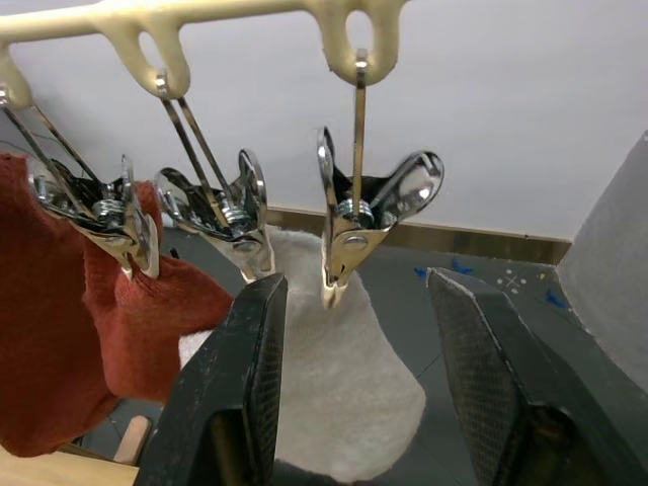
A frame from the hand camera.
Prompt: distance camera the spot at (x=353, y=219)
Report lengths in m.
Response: Looks like 0.114 meters.

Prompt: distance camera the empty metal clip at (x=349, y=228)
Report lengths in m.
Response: Looks like 0.116 meters.

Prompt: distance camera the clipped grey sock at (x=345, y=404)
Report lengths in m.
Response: Looks like 0.183 meters.

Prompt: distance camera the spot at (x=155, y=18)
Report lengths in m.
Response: Looks like 0.089 meters.

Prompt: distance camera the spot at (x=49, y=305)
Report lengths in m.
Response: Looks like 0.190 meters.

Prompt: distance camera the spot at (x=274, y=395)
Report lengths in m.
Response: Looks like 0.076 meters.

